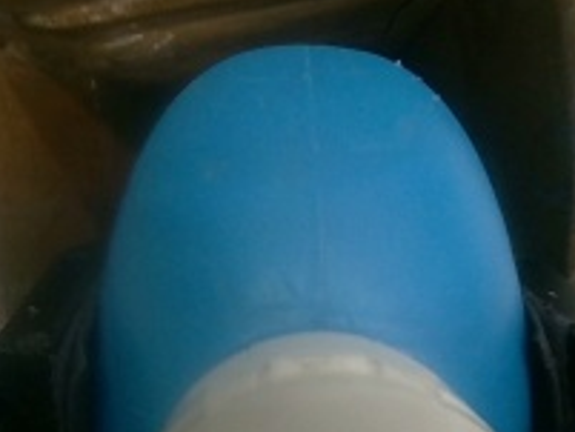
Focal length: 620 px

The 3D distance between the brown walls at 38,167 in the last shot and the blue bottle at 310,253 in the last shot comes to 7.7 cm.
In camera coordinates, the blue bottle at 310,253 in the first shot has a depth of 7.5 cm.
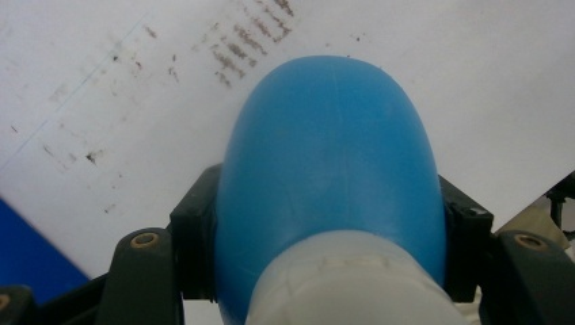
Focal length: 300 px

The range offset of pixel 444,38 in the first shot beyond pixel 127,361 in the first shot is 7.7 cm.
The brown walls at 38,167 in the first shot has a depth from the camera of 12.6 cm.
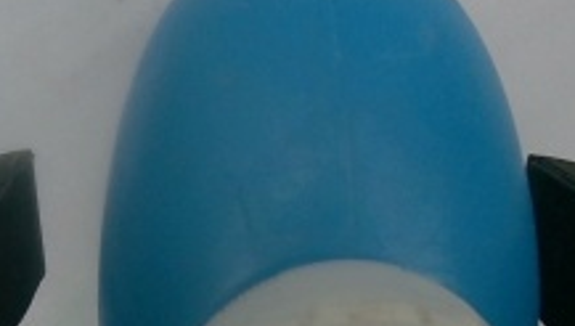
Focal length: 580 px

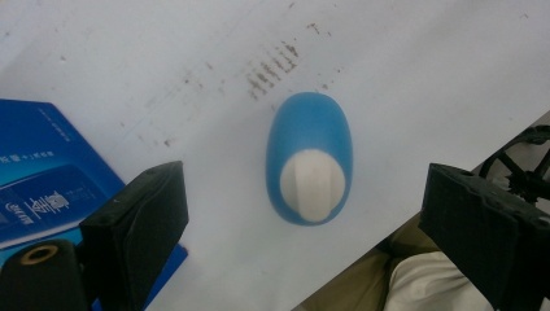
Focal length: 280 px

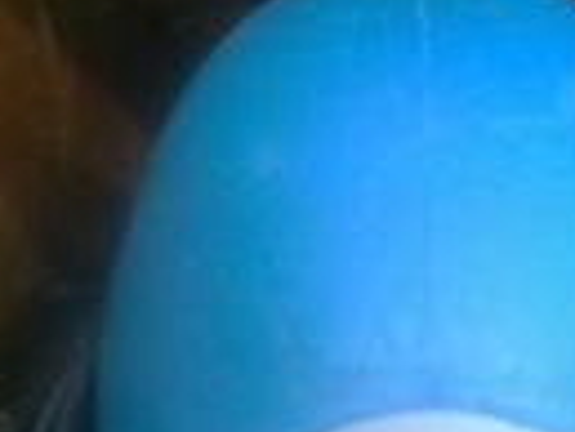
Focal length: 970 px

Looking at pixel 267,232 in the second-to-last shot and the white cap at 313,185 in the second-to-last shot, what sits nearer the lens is the white cap at 313,185 in the second-to-last shot.
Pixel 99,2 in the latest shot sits 15.9 cm from the camera.
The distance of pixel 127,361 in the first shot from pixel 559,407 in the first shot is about 5.5 cm.
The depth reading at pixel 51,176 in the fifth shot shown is 12.7 cm.
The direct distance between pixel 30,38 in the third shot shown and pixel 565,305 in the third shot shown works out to 19.4 cm.
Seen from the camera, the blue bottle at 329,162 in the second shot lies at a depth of 7.6 cm.
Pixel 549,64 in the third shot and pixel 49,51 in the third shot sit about 19.3 cm from each other.
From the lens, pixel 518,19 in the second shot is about 20.8 cm away.
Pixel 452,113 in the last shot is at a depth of 6.0 cm.
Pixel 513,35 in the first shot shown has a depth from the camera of 11.6 cm.
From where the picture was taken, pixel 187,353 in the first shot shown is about 7.3 cm away.
